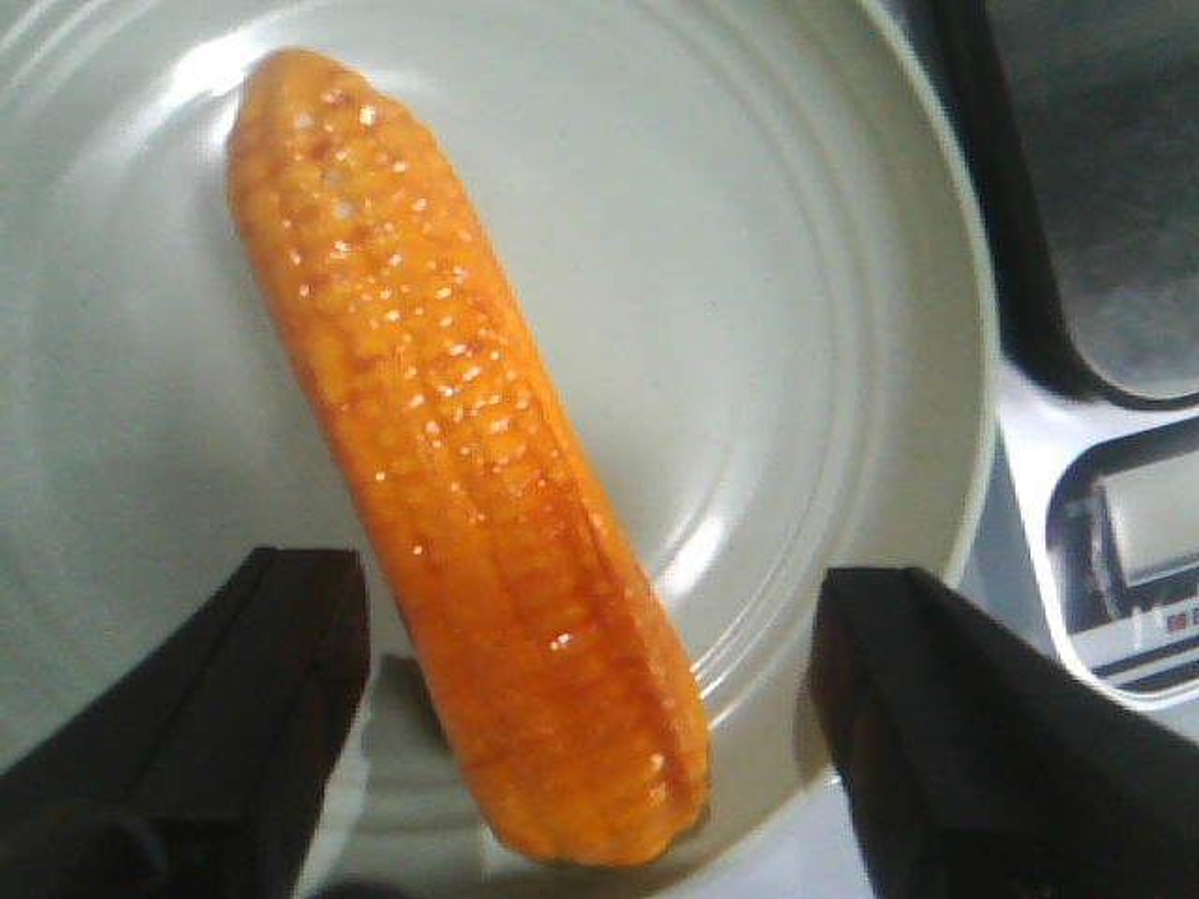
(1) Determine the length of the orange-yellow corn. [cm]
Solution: 13.4 centimeters.
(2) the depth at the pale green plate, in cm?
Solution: 18.2 centimeters.
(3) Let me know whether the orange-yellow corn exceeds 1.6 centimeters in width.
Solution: Yes.
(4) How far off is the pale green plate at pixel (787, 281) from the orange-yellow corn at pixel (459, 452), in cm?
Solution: 8.2 centimeters.
